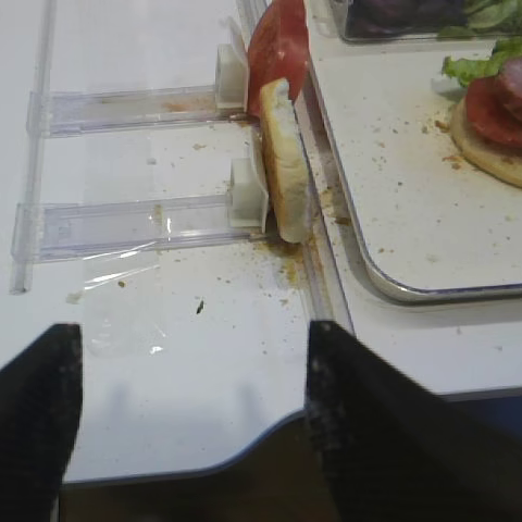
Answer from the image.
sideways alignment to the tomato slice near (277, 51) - right 5.8 centimeters
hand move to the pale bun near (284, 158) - right 5.3 centimeters, up 0.3 centimeters, forward 18.7 centimeters
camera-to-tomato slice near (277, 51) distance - 34.6 centimeters
